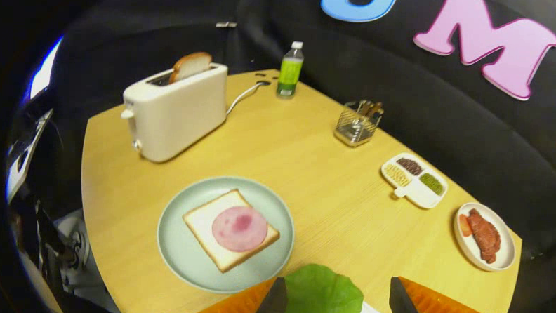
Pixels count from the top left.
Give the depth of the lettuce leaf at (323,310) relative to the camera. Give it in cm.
20.8
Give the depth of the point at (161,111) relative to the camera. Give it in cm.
36.7
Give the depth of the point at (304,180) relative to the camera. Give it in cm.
45.6
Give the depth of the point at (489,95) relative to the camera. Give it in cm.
38.3
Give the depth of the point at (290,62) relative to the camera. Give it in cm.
65.0
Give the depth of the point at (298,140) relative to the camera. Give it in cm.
56.8
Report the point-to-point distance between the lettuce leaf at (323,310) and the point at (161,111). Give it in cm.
42.3
